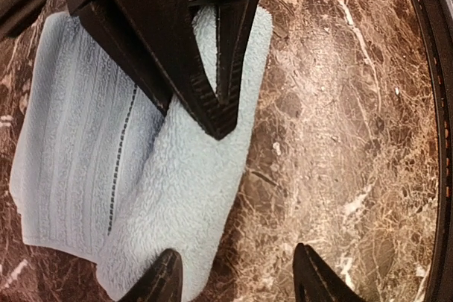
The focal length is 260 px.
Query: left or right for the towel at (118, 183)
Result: left
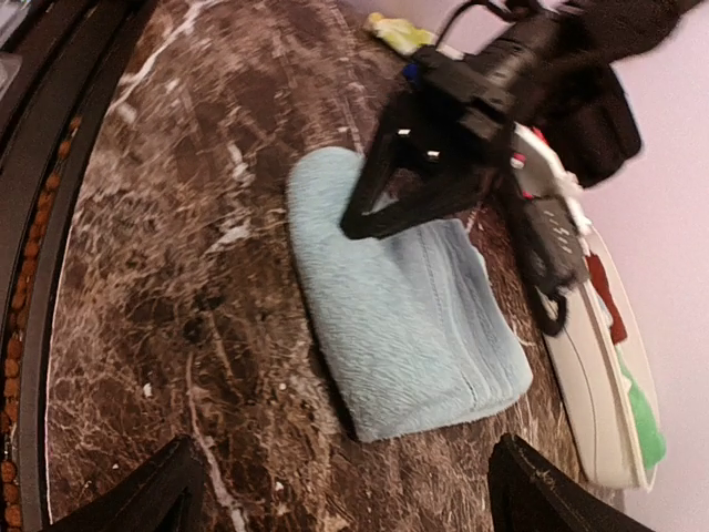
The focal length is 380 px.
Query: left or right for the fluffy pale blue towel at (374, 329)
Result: right
